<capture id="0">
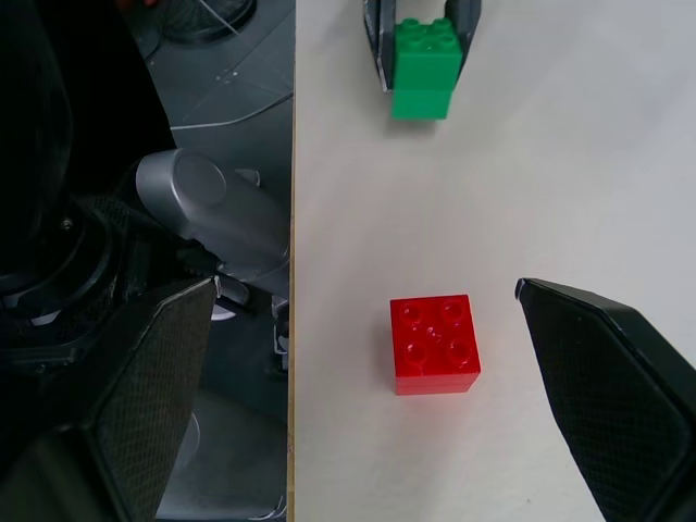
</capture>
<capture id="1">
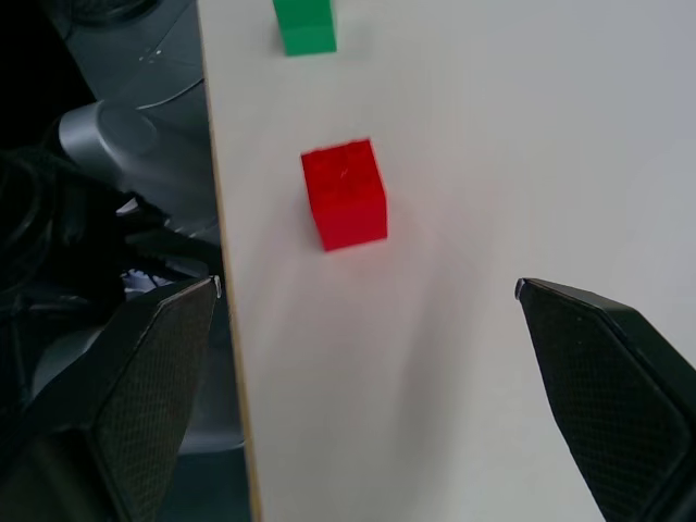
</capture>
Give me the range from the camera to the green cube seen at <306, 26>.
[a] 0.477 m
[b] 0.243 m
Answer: b
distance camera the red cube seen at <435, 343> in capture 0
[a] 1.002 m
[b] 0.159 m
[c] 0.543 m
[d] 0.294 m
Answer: b
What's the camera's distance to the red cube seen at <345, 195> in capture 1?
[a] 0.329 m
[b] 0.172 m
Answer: b
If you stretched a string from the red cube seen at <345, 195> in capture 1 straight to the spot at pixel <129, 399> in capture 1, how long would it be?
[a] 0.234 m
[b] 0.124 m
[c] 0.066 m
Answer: b
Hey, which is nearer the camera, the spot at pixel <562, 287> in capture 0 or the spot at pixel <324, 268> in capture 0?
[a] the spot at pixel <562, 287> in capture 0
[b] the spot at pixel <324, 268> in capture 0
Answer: a
